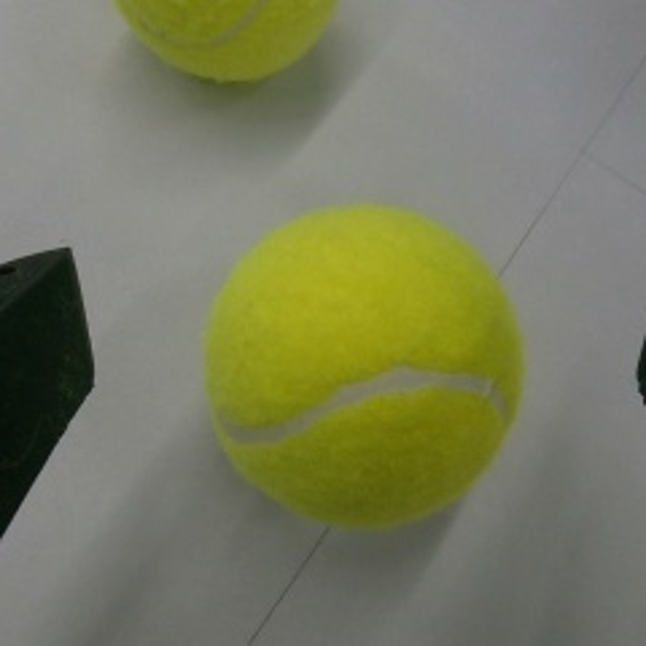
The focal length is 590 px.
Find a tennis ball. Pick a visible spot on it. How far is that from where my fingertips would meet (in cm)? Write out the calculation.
Where the fingertips would meet: pixel (353, 297), depth ≈ 10.8 cm
Tennis ball: pixel (364, 343), depth ≈ 9.5 cm
Ahead = object depth − fingertip depth = 9.5 − 10.8 = -1.3 cm
Right of the fingertips ≈ 0.1 cm
Down from the fingertips ≈ 0.8 cm
Distance = √(ahead² + right² + down²) = √((-1.3)² + 0.1² + 0.8²) = 1.5 cm
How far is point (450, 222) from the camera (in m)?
0.178
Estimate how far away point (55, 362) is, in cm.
8.4
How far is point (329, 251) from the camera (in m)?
0.102
